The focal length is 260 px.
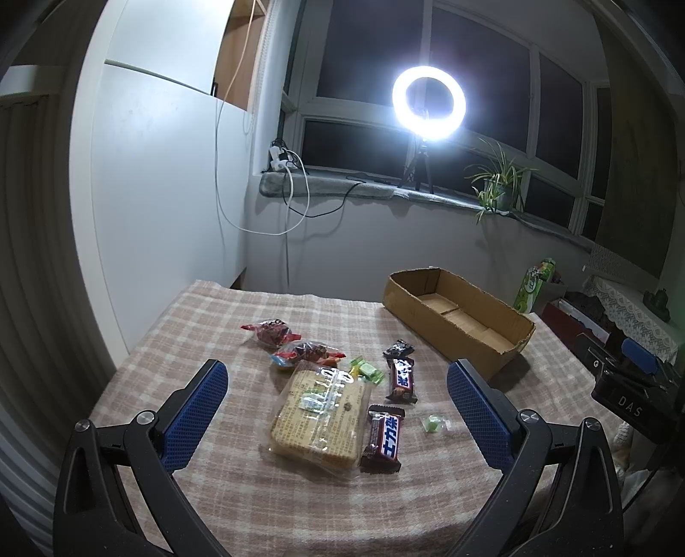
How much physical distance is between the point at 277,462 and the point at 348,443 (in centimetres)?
6.9

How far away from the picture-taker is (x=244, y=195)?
0.741 meters

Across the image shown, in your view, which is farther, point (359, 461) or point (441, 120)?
point (441, 120)

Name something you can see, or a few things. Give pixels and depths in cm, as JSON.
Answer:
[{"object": "checked tablecloth", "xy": [257, 484], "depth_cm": 17.3}, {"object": "green candy", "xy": [431, 423], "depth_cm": 25.5}]

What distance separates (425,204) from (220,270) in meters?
0.649

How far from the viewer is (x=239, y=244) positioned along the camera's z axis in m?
0.771

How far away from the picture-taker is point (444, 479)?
19.0cm

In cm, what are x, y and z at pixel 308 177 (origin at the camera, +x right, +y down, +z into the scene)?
(-8.9, -33.0, 75.7)

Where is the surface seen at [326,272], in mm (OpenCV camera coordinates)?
(-36, -43, 890)

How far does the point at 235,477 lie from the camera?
0.175m

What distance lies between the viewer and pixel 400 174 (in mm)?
1482

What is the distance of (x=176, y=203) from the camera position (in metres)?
0.382

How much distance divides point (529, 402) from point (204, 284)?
1.933 ft

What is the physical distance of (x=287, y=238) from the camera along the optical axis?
2.757ft

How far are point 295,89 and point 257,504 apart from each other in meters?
1.642

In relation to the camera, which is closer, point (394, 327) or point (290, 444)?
point (290, 444)

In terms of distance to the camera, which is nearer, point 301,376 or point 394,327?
point 301,376

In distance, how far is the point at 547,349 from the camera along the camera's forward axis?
0.398 metres
